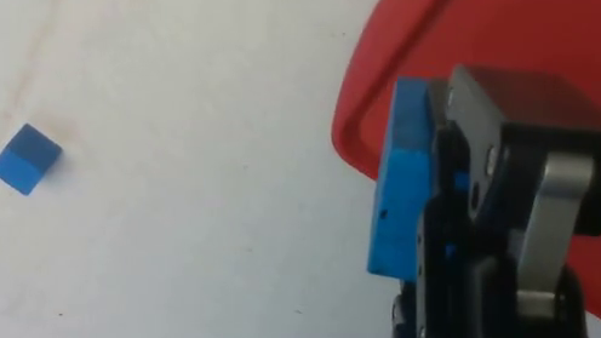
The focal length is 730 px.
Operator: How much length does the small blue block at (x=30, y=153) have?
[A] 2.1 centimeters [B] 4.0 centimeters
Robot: [B] 4.0 centimeters
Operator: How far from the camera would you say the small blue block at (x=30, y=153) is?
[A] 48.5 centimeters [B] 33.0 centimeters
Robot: [A] 48.5 centimeters
